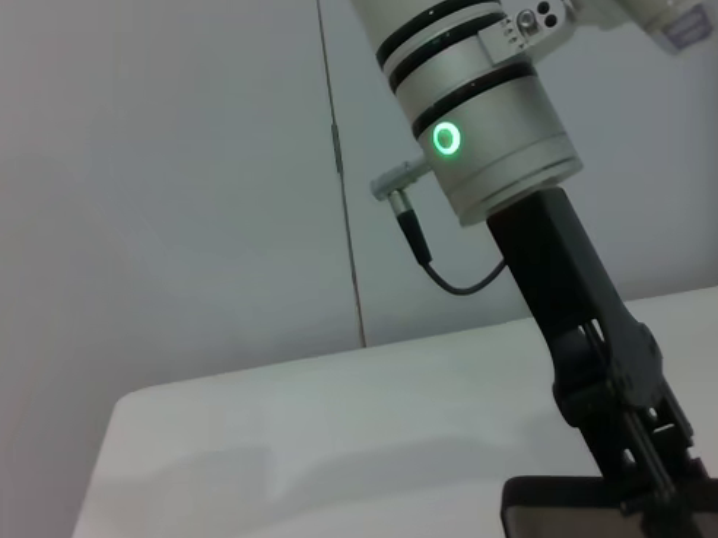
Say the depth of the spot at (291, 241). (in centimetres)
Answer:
81.0
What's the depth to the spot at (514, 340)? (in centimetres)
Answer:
81.2
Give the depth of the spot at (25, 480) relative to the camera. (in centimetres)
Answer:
83.2
